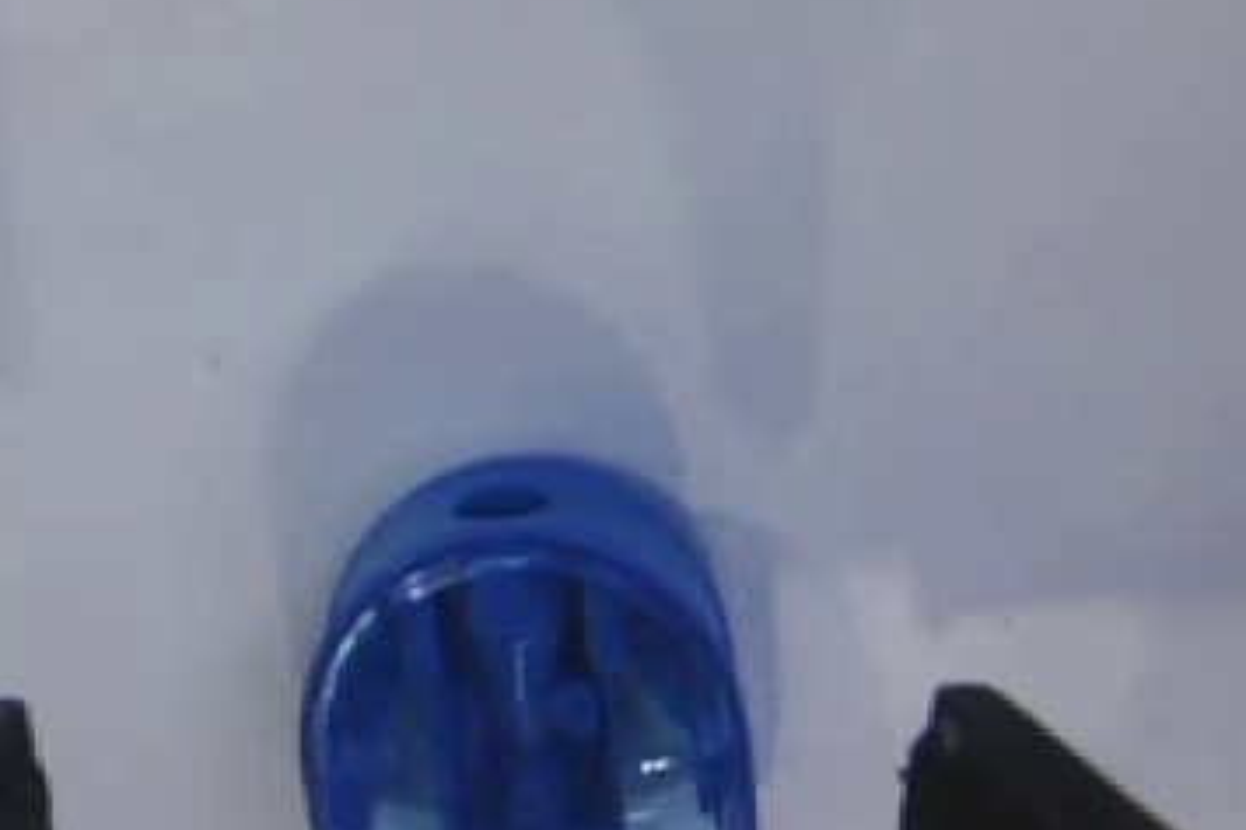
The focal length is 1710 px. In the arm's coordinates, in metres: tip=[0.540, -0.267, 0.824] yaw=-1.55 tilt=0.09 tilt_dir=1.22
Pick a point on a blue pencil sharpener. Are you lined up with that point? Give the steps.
Blue pencil sharpener: at (526, 723)
Spot straight below the gripper: (473, 645)
Gap right in the image ≈ 0.005 m
Gap up in the image ≈ -0.007 m
Image right, in the arm's axes = (cos(yaw), sin(yaw)) = (cos(-1.55), sin(-1.55)) = (0.021, -1.000)
Image up, in the arm's axes = (-sin(yaw), cos(yaw)) = (1.000, 0.021)
Move = gap right × image right + gap up × image up = 0.005 × (0.021, -1.000) + (-0.007) × (1.000, 0.021) = (-0.007, -0.005) m
New position = tip + move = (0.540, -0.267) + (-0.007, -0.005) = (0.533, -0.272) m
Distance to move = √((-0.007)² + (-0.005)²) = 0.009 m
Lined up (within 0.02 m)? 0.009 < 0.02, so yes
